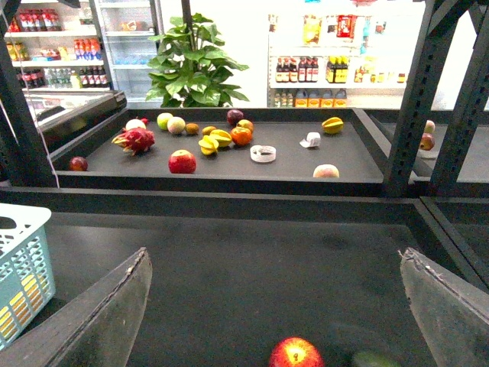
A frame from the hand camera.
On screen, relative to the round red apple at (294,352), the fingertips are higher.
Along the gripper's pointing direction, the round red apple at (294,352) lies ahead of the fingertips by 18.5 cm.
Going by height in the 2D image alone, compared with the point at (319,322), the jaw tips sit higher.
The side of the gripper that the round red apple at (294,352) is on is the right.
